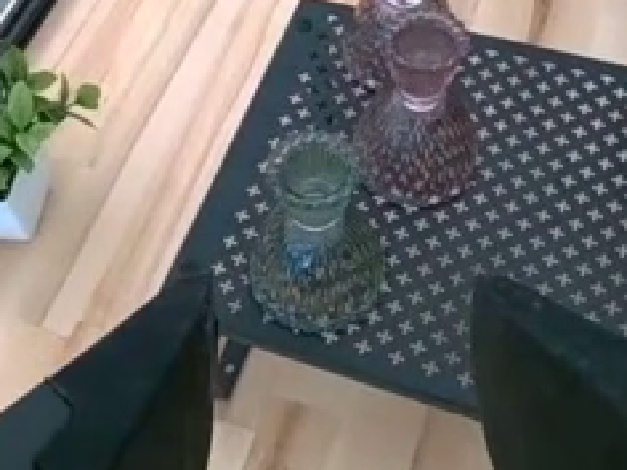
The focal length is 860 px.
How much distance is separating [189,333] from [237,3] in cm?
64.7

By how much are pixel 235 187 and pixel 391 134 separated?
0.089 meters

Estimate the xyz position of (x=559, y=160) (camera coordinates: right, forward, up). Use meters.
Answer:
(0.128, 0.456, 0.040)

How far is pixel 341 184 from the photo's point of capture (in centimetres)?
35.9

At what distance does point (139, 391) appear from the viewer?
73mm

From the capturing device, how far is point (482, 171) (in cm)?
45.4

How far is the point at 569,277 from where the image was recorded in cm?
42.4

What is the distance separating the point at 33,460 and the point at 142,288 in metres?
0.527

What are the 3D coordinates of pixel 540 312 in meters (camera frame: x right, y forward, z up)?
(0.024, 0.095, -0.008)

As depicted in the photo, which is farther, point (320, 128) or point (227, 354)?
point (227, 354)

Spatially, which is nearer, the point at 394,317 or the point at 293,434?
the point at 394,317

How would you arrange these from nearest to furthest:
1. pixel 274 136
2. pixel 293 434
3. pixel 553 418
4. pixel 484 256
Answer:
pixel 553 418 < pixel 484 256 < pixel 274 136 < pixel 293 434

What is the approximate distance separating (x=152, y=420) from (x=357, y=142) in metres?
0.376

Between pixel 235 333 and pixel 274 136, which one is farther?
pixel 274 136

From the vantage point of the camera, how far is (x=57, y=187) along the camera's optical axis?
0.622m

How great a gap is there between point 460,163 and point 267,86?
0.121 meters

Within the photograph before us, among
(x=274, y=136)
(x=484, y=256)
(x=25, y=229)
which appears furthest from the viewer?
(x=25, y=229)

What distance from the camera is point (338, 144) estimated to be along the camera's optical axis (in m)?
0.361

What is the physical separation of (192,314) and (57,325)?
503 millimetres

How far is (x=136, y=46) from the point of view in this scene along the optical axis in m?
0.685

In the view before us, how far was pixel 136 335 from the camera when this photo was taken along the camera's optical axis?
8.6 centimetres

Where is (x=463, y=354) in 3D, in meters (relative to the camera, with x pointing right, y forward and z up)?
(0.068, 0.407, -0.055)

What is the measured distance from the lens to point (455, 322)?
16.31 inches
